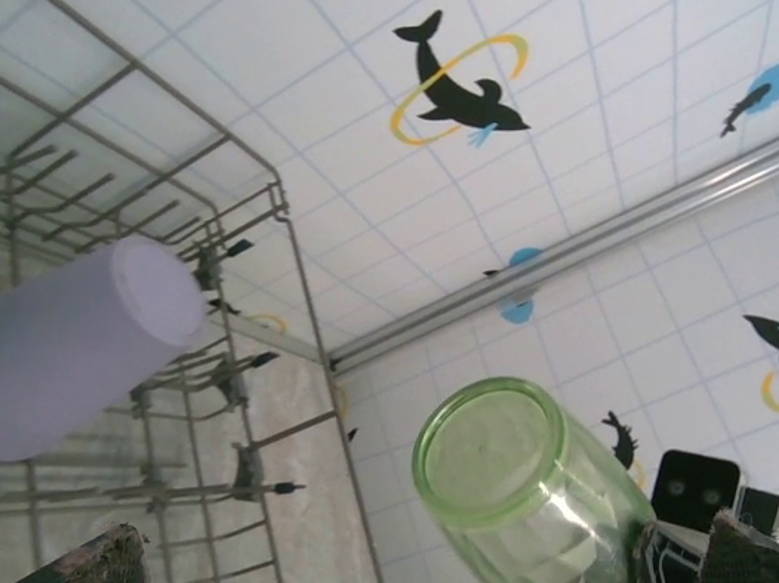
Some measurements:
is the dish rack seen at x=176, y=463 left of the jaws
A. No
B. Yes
B. Yes
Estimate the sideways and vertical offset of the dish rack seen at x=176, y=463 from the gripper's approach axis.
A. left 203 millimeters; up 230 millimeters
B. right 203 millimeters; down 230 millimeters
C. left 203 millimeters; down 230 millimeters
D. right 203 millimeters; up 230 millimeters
C. left 203 millimeters; down 230 millimeters
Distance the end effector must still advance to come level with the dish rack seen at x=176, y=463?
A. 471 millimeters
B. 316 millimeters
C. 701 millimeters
B. 316 millimeters
